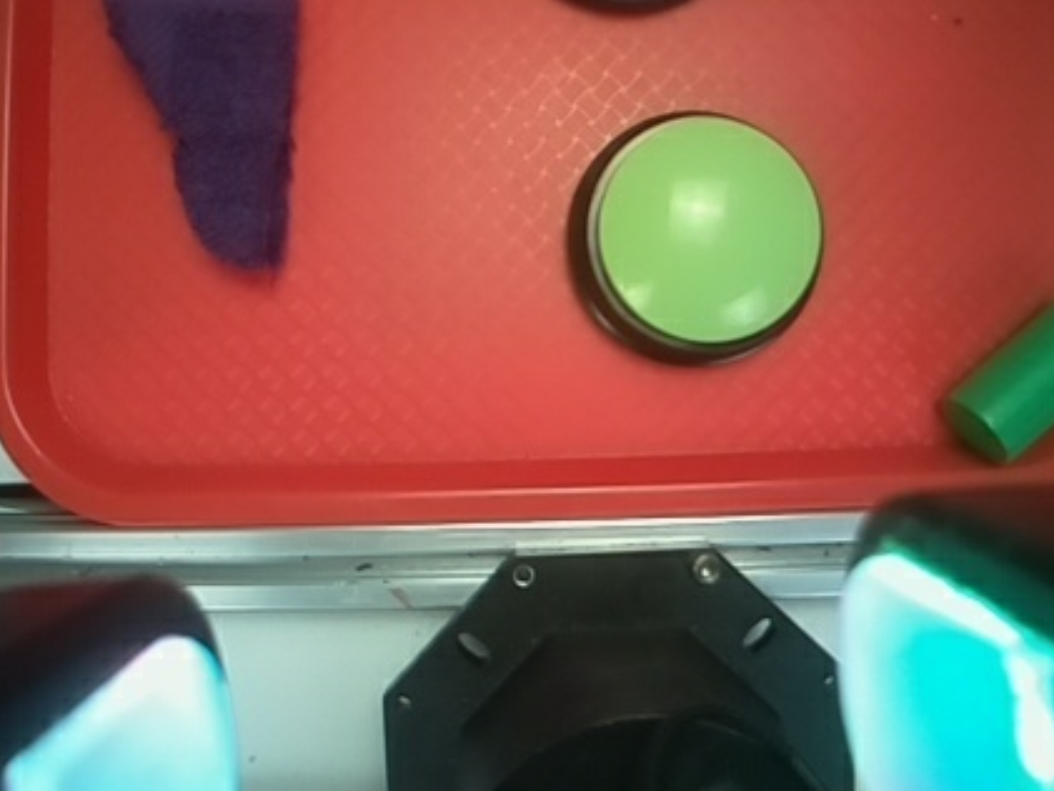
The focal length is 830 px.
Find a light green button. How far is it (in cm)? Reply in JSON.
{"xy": [707, 236], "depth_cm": 26.2}
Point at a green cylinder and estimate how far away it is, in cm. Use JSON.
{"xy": [1035, 374], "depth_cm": 27.8}
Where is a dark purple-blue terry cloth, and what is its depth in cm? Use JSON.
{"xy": [214, 98], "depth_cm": 28.5}
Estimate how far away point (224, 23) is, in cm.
28.5
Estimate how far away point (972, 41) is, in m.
0.301
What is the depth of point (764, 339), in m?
0.271
